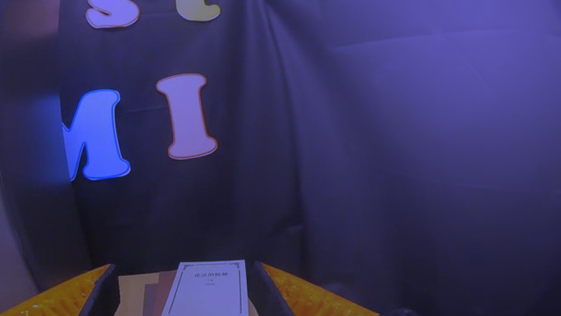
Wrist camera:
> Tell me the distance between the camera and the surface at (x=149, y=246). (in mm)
654 mm
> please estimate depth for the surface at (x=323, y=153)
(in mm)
719 mm
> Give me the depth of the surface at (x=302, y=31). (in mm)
717 mm
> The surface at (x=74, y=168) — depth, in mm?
552 mm
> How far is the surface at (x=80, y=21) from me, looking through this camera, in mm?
523 mm
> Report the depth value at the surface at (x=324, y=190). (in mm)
723 mm
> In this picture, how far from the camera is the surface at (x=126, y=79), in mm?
606 mm
